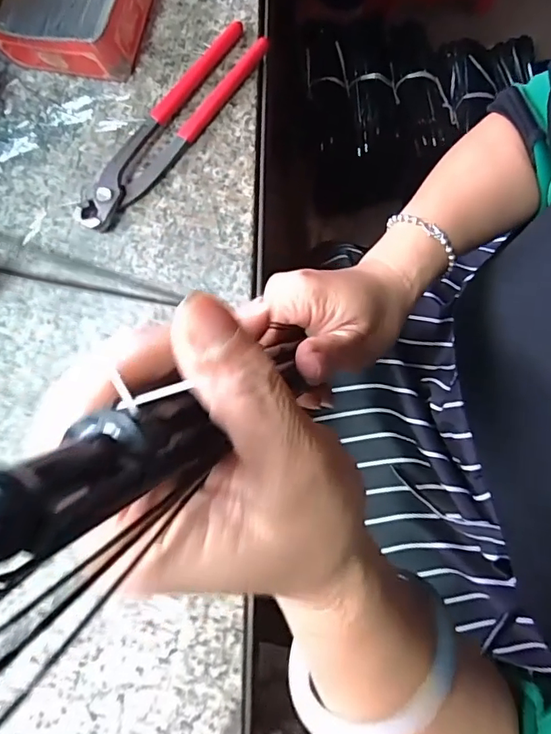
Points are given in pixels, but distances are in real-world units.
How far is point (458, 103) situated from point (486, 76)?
0.085 m

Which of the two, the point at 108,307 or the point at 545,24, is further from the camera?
the point at 545,24

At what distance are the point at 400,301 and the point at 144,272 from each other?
0.626 feet

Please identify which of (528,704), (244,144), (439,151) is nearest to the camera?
(528,704)

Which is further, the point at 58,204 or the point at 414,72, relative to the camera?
the point at 414,72

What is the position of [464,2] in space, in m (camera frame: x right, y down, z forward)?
(0.512, -0.996, 1.111)

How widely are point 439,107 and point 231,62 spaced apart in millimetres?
761

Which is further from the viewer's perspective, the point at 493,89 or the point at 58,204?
the point at 493,89

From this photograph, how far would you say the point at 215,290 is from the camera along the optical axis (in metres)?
0.359

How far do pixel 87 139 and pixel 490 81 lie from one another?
0.955 meters

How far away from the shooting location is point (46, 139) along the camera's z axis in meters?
0.378

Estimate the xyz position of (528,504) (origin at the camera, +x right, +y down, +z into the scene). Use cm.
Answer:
(15.5, 8.0, 30.4)

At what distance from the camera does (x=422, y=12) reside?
43.64 inches

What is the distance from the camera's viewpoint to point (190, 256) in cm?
36.2

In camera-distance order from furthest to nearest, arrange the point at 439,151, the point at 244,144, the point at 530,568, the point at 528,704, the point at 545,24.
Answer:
the point at 545,24, the point at 439,151, the point at 244,144, the point at 530,568, the point at 528,704

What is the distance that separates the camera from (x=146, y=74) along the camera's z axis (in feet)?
1.218

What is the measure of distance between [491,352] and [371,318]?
109mm

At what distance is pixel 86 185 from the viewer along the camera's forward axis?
0.375 metres

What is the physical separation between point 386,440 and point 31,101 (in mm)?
420

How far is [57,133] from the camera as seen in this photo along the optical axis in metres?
0.377

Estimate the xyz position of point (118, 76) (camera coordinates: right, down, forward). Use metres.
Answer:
(-0.122, -0.230, 0.366)

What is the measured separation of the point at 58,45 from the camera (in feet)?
1.096

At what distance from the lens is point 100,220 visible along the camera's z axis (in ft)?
1.161
